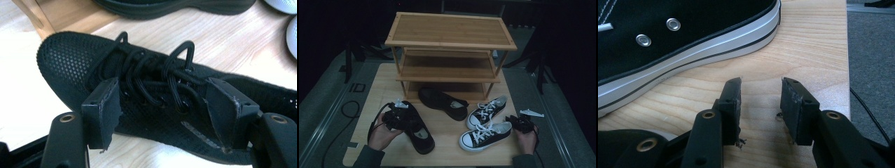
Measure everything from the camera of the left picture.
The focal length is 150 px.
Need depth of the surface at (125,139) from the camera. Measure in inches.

approximately 7.4 in

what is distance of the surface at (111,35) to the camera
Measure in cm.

approximately 22.5 cm

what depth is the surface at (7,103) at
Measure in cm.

approximately 18.8 cm

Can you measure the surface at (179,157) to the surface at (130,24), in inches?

approximately 7.8 in

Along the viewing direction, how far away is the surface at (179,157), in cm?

approximately 18.7 cm

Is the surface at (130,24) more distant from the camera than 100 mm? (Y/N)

Y

